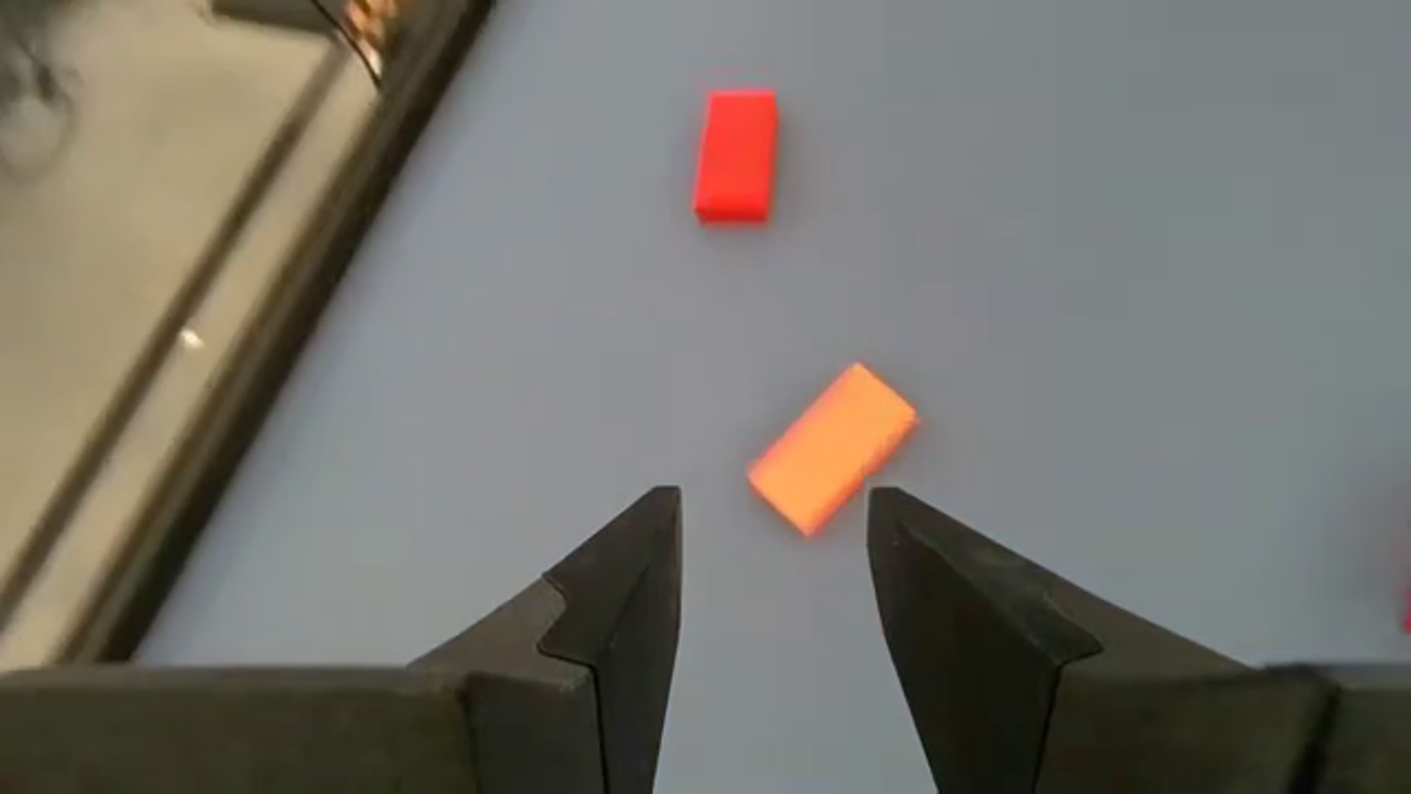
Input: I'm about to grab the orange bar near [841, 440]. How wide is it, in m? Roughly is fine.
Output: 0.03 m.
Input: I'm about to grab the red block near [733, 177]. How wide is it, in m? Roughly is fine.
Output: 0.03 m.
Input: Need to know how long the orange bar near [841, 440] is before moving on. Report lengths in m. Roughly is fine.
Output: 0.06 m.
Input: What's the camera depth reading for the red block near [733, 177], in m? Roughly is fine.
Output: 0.31 m.
